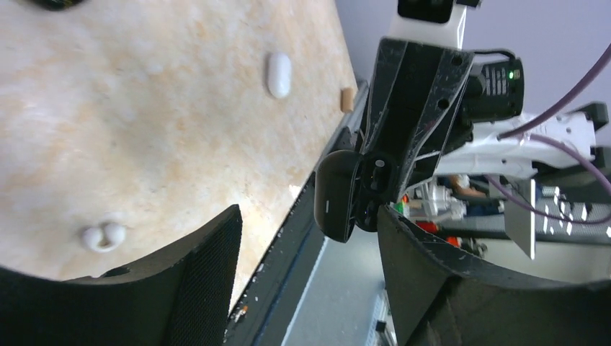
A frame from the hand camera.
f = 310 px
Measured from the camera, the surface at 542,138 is 0.395 m away.
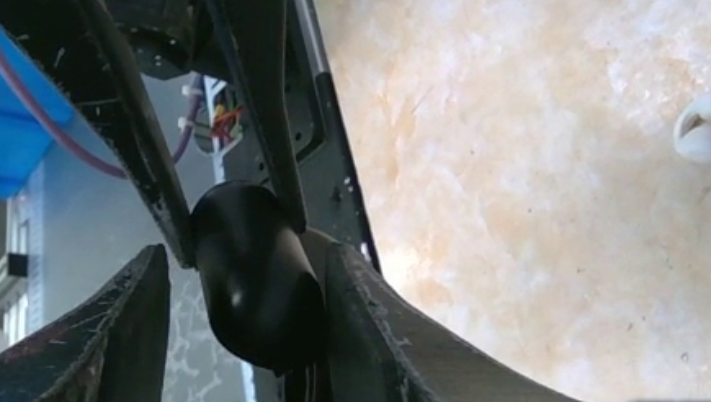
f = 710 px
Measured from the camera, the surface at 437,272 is 0.375 m away.
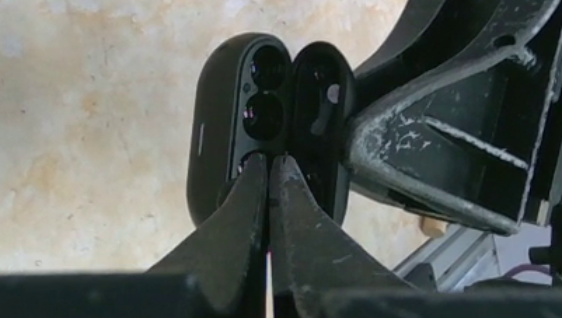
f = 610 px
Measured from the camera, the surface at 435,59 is 0.247 m away.
